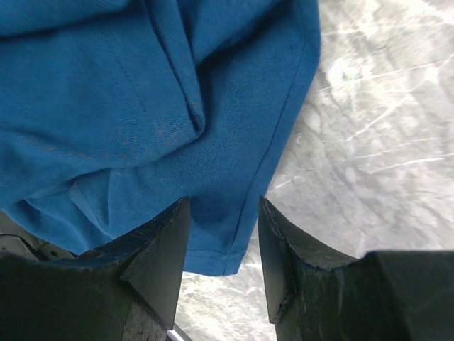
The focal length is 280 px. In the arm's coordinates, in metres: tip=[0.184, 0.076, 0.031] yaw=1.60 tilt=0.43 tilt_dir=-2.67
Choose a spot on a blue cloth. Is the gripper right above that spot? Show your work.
Blue cloth: at (139, 104)
Going straight down, the gripper lands at: (224, 197)
Gap right in the image ≈ -0.029 m
Gap up in the image ≈ 0.057 m
Image right, in the arm's axes = (cos(yaw), sin(yaw)) = (cos(1.60), sin(1.60)) = (-0.029, 1.000)
Image up, in the arm's axes = (-sin(yaw), cos(yaw)) = (-1.000, -0.029)
Move = gap right × image right + gap up × image up = -0.029 × (-0.029, 1.000) + 0.057 × (-1.000, -0.029) = (-0.056, -0.031) m
New position = tip + move = (0.184, 0.076) + (-0.056, -0.031) = (0.128, 0.045) m
Length of the move = √((-0.056)² + (-0.031)²) = 0.064 m
Lined up (within 0.02 m)? 0.064 ≥ 0.02, so no
